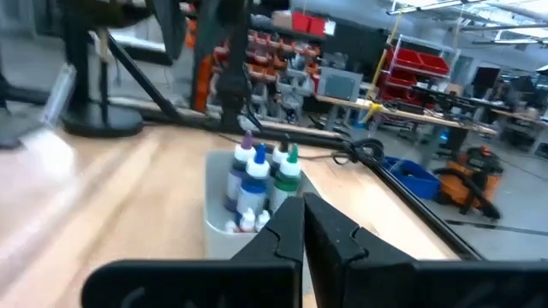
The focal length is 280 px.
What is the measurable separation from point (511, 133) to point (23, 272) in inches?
247.75

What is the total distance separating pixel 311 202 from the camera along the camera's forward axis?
3.74 inches

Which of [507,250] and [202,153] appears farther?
[507,250]

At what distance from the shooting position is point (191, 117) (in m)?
0.72

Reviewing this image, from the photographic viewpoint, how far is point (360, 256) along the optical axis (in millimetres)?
60

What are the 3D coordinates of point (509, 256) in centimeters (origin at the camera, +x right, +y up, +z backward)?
(162.6, -69.9, -191.7)

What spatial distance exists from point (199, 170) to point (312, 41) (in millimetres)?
1898

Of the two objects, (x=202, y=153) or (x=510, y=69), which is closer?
(x=202, y=153)

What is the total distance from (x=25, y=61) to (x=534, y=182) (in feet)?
22.12

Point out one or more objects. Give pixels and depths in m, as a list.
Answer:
- grey bin (231, 223): 0.364 m

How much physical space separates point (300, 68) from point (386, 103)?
886 millimetres

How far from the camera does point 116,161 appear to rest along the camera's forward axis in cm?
48.3

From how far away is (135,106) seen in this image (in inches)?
28.28

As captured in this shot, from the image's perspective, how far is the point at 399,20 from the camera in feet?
14.61

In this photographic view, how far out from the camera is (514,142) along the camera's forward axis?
4.85 meters

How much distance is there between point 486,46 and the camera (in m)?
4.52

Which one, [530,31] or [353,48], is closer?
[353,48]

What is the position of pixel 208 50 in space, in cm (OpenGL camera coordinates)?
(-6.2, 9.8, -25.8)
